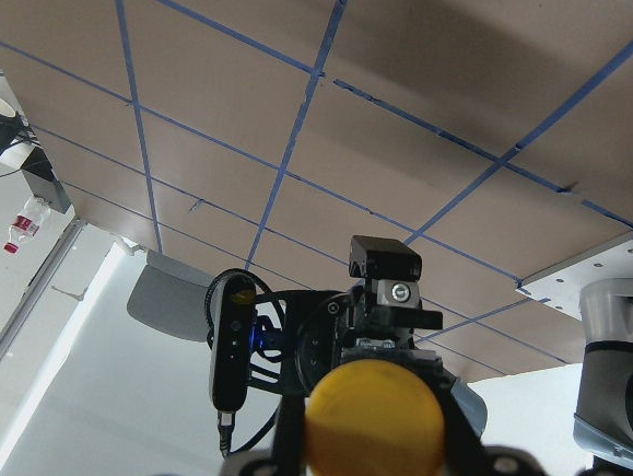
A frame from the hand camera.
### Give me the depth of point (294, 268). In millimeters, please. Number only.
1132

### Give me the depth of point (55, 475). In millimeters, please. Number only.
2067

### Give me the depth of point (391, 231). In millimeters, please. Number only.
828

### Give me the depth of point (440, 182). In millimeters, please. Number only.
666

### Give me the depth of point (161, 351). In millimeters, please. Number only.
2193

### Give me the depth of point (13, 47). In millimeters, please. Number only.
743

